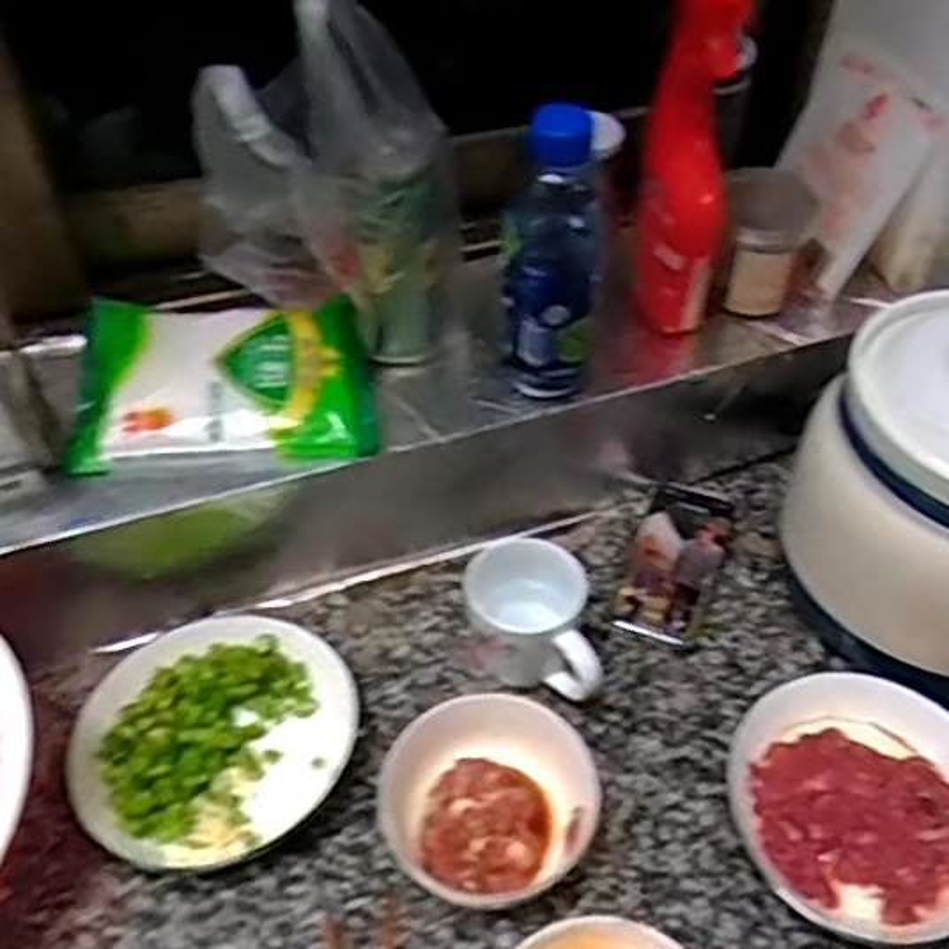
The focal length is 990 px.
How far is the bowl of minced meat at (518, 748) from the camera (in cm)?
61.5
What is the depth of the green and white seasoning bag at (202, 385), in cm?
71.7
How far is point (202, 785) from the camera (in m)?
0.648
